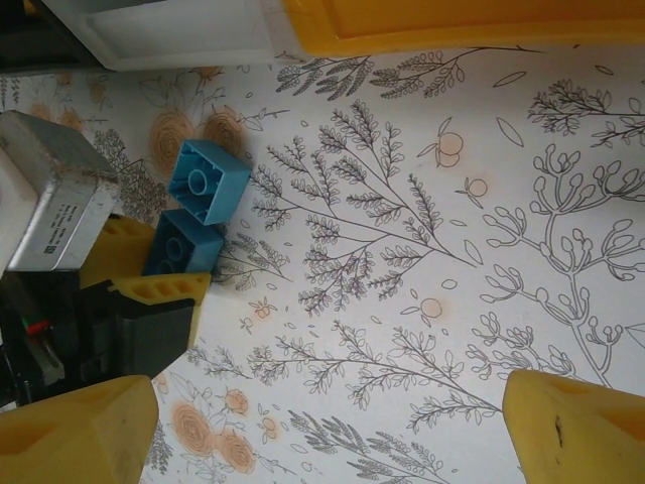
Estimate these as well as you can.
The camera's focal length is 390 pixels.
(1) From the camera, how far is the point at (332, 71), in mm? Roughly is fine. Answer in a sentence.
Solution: That's 174 mm.
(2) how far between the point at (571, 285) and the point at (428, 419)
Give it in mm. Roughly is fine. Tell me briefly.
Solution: Around 88 mm, point to point.
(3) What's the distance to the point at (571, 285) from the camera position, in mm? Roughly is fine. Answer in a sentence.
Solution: Its depth is about 143 mm.
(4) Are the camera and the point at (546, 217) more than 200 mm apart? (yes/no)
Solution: no
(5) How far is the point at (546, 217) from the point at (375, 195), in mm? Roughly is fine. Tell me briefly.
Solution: 68 mm or so.
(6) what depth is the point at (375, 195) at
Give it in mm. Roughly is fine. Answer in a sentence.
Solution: That's 175 mm.
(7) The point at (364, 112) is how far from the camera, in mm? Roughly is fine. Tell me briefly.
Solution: Roughly 170 mm from the viewpoint.
